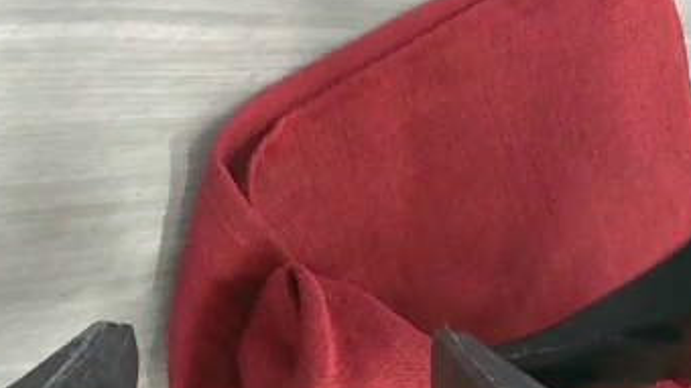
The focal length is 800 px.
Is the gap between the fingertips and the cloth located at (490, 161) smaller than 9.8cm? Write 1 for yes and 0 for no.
0
